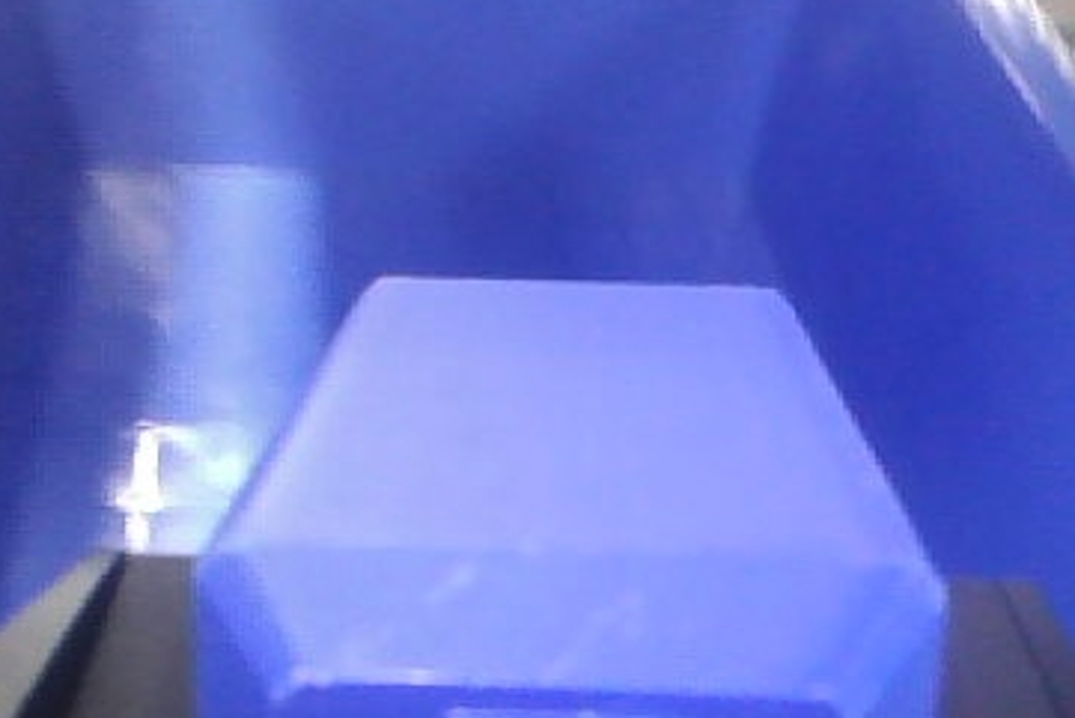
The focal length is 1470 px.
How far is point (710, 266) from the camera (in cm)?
59.4
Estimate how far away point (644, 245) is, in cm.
59.6
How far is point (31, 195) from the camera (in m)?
0.538
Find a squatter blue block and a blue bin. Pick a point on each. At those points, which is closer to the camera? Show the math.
Squatter blue block: pixel (570, 600), depth: about 8.2 cm
Blue bin: pixel (180, 34), depth: about 55.2 cm
Depths: 8.2 < 55.2
Answer: squatter blue block
